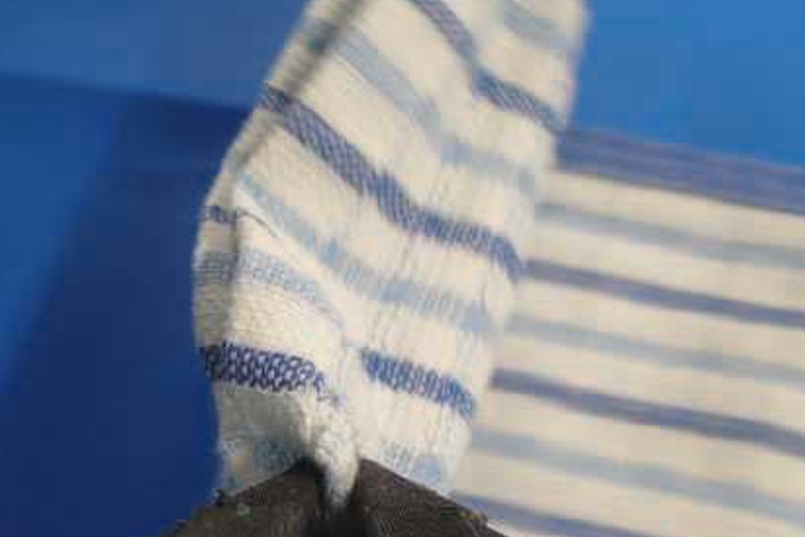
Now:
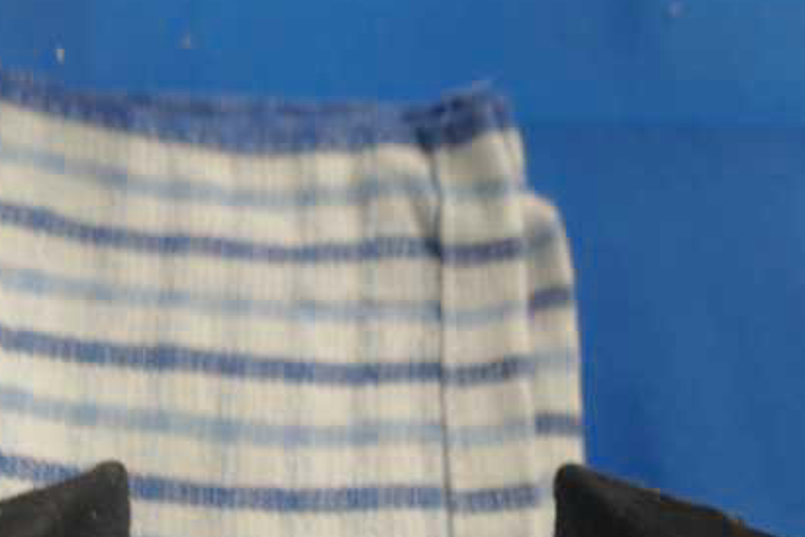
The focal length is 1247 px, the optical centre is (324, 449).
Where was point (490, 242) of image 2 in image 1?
out of view
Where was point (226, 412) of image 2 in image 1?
out of view
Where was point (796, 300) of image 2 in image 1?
out of view
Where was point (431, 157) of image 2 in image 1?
out of view
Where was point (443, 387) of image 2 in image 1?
out of view
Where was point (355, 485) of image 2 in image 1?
out of view
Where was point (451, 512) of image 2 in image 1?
out of view
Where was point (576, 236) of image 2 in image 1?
out of view
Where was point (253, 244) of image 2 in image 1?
out of view
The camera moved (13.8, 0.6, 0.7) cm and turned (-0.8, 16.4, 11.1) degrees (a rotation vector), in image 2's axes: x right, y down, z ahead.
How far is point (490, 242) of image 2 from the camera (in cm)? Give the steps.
Same point in image 1: out of view, so can't triangulate
Depth: about 25.5 cm
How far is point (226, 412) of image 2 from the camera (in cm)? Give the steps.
Same point in image 1: out of view, so can't triangulate
Depth: about 23.7 cm
